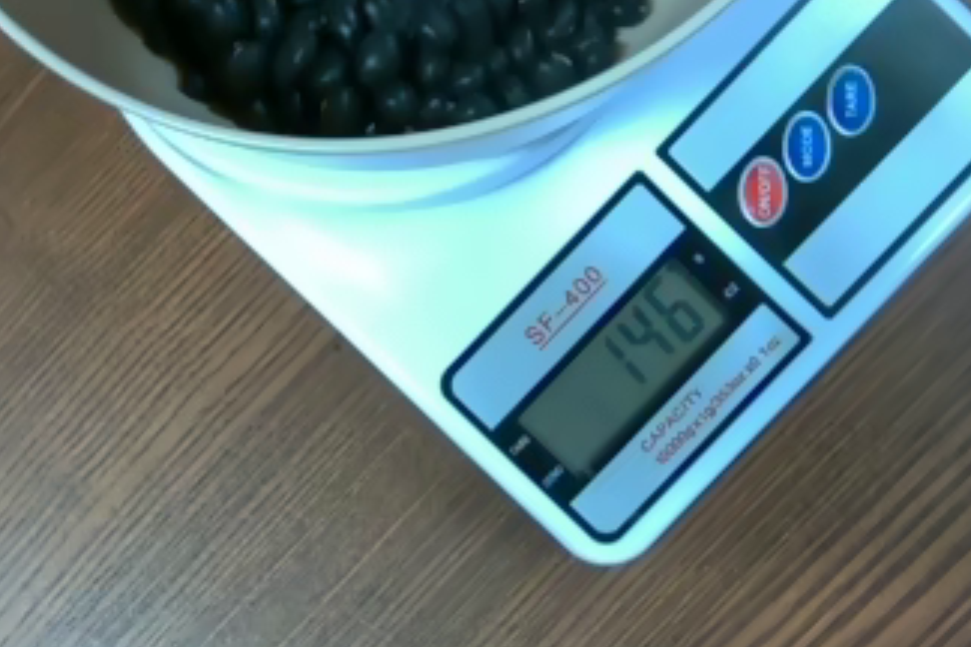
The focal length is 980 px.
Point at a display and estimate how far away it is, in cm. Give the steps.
Pixel: (648, 345)
Endpoints: (548, 447), (705, 291)
Apparent size = sqrt((705 - 548)^2 + (447 - 291)^2) = 221 px
True size ≈ 5.1 cm
Distance from the camera = focal length * true size / apparent size = 980 * 5.1 / 221 = 22.6 cm
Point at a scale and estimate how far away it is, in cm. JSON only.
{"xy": [600, 307], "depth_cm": 22.2}
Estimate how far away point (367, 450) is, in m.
0.247
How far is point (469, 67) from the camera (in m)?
0.192
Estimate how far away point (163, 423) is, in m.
0.253
